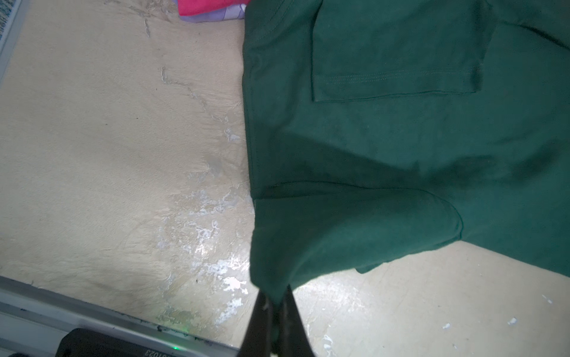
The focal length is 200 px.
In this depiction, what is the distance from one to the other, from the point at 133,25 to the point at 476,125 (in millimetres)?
379

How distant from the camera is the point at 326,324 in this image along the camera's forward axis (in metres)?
0.21

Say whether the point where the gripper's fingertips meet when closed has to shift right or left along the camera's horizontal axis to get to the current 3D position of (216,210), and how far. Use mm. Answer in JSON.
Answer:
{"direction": "left", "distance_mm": 60}

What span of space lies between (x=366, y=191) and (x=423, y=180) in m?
0.07

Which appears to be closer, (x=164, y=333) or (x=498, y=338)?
(x=164, y=333)

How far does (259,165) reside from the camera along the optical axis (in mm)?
206

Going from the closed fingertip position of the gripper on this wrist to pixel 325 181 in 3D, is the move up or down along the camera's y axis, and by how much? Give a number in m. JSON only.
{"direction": "up", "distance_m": 0.043}

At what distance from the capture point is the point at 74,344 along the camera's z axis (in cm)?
19.2

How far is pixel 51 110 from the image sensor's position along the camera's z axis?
0.20 meters

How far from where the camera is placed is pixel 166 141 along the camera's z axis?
20.7cm

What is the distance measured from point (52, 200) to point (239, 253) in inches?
7.56

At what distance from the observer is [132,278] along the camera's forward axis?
201 mm

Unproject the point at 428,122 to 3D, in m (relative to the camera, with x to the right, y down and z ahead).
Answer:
(0.165, -0.051, 0.214)

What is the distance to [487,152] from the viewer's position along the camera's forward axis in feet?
0.72

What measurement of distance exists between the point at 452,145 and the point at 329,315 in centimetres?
21.6

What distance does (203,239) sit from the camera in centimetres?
20.7

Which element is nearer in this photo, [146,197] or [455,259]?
[146,197]

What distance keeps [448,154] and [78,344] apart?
415mm

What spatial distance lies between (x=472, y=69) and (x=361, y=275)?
24.3 centimetres

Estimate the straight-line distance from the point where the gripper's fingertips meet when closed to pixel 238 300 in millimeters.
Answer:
140

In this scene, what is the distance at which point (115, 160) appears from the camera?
0.665ft

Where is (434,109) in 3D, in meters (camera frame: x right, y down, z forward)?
(0.171, -0.064, 0.214)

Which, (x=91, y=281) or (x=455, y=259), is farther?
(x=455, y=259)

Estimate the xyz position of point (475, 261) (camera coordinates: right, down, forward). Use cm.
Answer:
(22.7, 9.4, 22.6)

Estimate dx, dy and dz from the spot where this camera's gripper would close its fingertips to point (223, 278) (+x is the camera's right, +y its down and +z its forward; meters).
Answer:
(-0.053, 0.051, 0.113)
